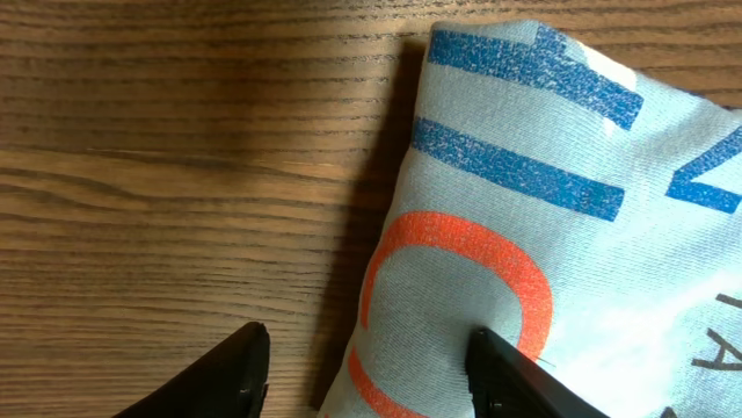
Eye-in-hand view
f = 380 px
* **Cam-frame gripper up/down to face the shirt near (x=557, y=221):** up
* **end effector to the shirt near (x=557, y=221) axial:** 1.7 cm
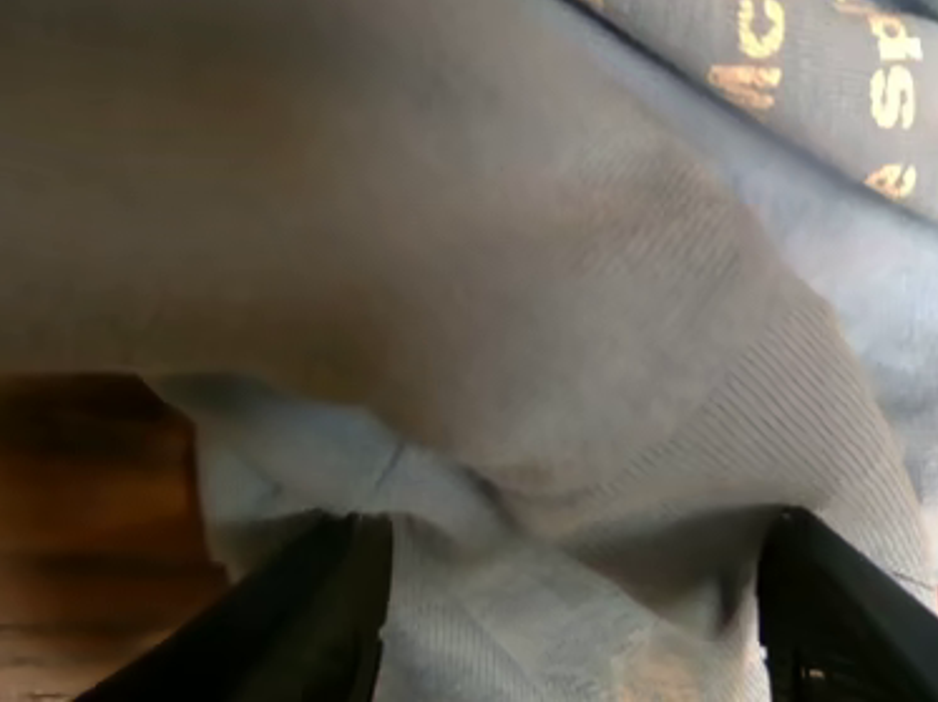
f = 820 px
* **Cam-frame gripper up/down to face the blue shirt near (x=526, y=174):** up
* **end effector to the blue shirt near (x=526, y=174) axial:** 0.8 cm
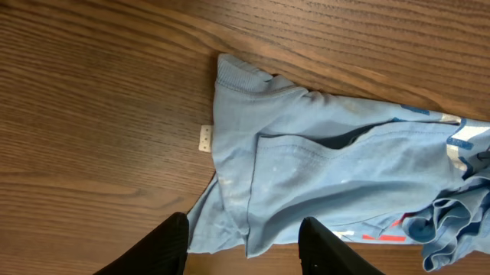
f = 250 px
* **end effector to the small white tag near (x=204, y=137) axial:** 12.3 cm
